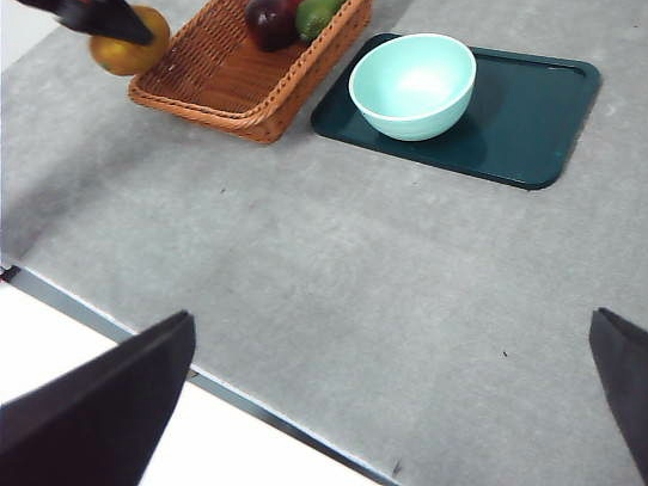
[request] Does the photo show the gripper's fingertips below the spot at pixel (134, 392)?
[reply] No
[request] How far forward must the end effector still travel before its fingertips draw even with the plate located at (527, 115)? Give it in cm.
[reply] 41.2 cm
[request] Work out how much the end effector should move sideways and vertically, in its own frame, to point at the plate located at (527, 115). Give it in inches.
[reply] Right by 5.2 in / down by 1.7 in
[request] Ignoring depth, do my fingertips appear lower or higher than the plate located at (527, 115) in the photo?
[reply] Lower
